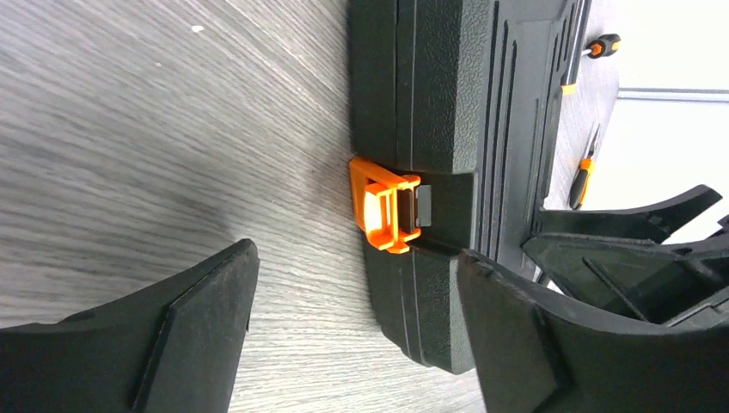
is the latch located at 383,203 behind pixel 159,352 depth-wise
yes
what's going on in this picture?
a gripper is reaching toward a black plastic case with an orange latch on a grey wood-grain surface, with a couple of hand tools lying behind it.
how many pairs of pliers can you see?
just one
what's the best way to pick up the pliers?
grip them by the handles
